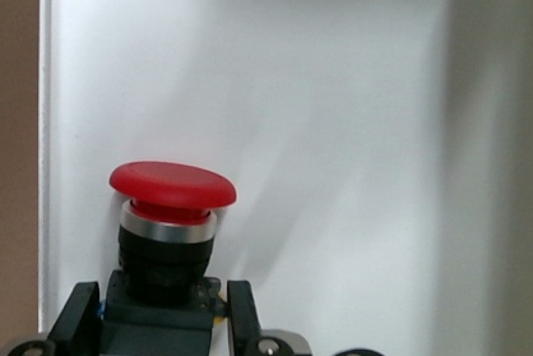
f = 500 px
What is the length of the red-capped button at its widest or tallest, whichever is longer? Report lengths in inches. 1.4 inches
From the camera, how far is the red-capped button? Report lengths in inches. 5.2 inches
